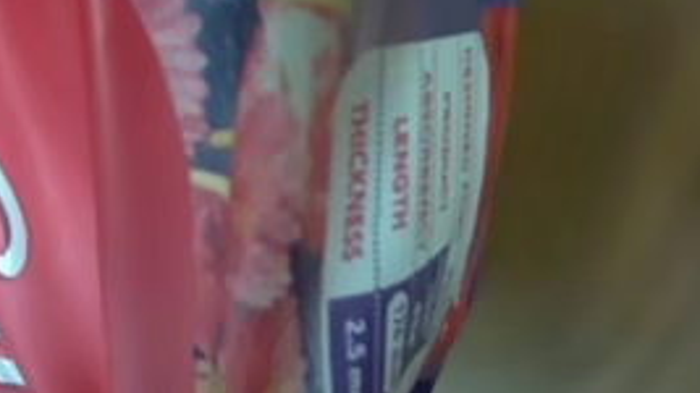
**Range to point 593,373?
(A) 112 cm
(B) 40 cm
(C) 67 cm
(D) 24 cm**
D

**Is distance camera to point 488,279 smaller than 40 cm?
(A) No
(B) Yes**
B

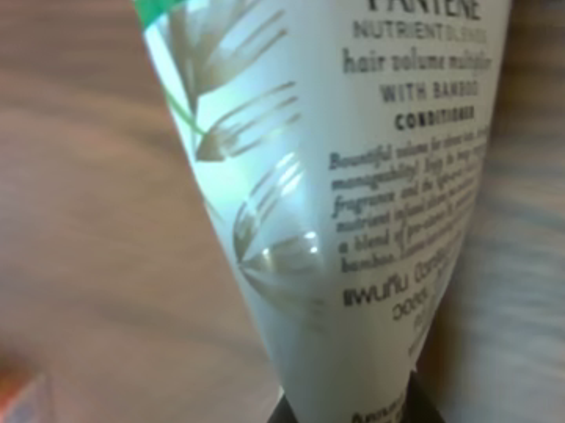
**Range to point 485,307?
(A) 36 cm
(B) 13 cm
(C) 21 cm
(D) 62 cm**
B

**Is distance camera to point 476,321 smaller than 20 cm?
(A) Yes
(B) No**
A

